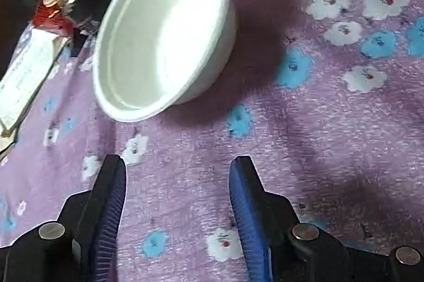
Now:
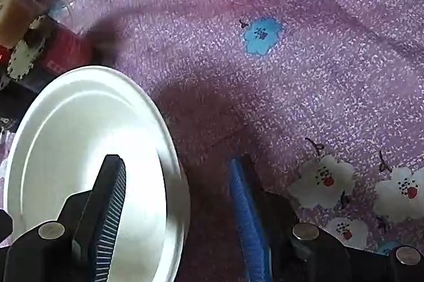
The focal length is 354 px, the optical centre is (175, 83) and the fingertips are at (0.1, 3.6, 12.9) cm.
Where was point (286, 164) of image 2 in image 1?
out of view
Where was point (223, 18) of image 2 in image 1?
out of view
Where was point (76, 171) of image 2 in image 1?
[155, 29]
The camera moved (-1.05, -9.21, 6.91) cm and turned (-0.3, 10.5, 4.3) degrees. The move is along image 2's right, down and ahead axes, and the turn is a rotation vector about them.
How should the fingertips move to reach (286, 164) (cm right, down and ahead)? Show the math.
Match in image 1: out of view, so can't triangulate
Depth by eye ≈ 14.1 cm
Right of the camera ≈ 4.7 cm
Down from the camera ≈ 3.4 cm
Offset = (right, down, depth) - fingertips = (4.7, 3.4, 14.1) - (0.1, 3.6, 12.9) = (4.6, -0.2, 1.2) cm
Would closing now pinch that exact spot? maybe
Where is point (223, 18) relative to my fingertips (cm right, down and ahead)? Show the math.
Match in image 1: out of view, so can't triangulate
Depth by eye ≈ 19.8 cm
Right of the camera = (x - centre x) · depth / focal length = (223 - 175) · 19.8 / 354 = 2.7 cm
Down from the camera = (y - centre y) · depth / focal length = (18 - 83) · 19.8 / 354 = -3.6 cm
Offset = (right, down, depth) - fingertips = (2.7, -3.6, 19.8) - (0.1, 3.6, 12.9) = (2.6, -7.2, 6.9) cm
Would closing now pinch that exact spot? no
